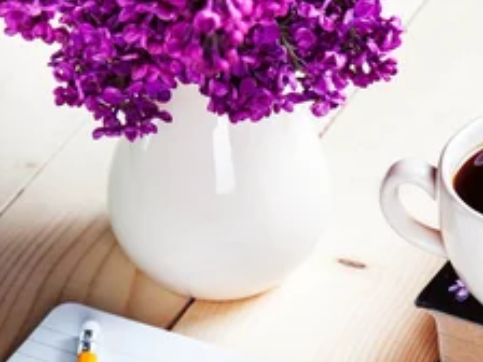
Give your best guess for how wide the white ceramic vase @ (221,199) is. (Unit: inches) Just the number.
3.8
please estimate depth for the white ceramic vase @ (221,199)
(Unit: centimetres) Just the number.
112.3
